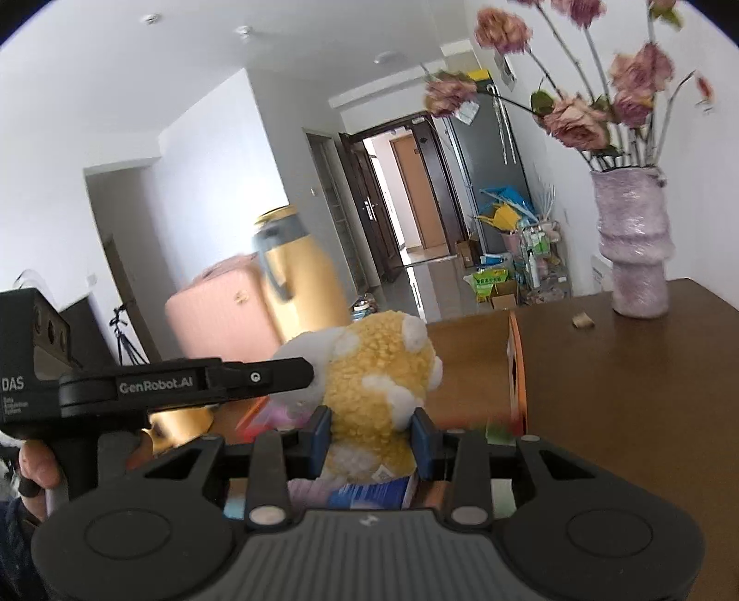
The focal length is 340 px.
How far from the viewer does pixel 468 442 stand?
0.09 meters

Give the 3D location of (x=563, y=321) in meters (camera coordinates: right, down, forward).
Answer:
(0.329, -0.022, 0.522)

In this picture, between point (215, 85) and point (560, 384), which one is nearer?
point (560, 384)

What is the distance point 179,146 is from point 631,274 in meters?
3.81

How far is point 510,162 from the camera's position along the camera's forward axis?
99.08 inches

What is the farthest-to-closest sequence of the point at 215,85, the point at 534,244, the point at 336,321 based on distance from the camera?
the point at 215,85 > the point at 534,244 > the point at 336,321

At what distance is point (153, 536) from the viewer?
4.4 centimetres

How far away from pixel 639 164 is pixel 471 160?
2667 millimetres

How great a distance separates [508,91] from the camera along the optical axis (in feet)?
6.05

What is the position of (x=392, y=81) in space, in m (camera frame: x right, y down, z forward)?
(0.279, -3.243, 3.537)

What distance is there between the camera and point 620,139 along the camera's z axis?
1.064 ft

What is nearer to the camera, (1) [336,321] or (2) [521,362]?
(2) [521,362]

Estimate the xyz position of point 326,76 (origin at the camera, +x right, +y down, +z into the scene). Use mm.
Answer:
(-512, -2937, 3095)

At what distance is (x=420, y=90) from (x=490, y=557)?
16.299 feet

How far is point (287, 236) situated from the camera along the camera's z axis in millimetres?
559

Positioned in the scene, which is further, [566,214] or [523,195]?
[523,195]

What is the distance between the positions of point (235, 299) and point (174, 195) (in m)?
3.28

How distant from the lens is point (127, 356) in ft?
7.46

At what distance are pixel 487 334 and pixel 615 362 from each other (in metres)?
0.19

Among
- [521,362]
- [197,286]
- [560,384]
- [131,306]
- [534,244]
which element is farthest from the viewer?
[131,306]

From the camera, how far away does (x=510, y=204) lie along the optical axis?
225.2 cm

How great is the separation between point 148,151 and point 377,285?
10.516 ft

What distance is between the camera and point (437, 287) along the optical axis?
363.1cm
